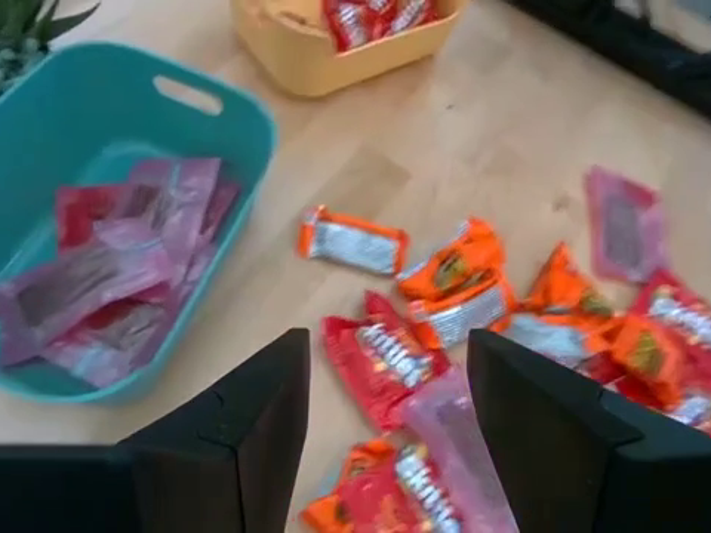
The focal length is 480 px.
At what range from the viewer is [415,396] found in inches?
11.90

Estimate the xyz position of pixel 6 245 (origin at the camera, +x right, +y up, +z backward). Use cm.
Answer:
(-21.5, 1.3, -28.9)

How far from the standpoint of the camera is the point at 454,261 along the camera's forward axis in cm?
33.6

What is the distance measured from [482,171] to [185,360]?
28.2 cm

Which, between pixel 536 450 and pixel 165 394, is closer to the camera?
pixel 536 450

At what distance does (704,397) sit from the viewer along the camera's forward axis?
35.1cm

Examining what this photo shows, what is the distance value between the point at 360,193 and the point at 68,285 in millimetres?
212

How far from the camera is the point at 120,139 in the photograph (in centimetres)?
34.2

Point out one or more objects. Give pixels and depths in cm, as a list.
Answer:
- red pack (381, 356): 30.7 cm

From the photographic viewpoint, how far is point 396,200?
0.38 meters

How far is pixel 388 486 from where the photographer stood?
0.27 metres

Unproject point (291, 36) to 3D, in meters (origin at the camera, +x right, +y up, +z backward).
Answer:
(-0.047, 0.167, -0.348)

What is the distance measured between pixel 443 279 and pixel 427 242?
0.04 meters

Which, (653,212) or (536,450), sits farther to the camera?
(653,212)

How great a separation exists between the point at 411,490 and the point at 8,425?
22.7 centimetres

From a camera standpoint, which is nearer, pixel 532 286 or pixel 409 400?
pixel 409 400

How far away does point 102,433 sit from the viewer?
266 mm

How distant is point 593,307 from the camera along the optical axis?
0.34 metres
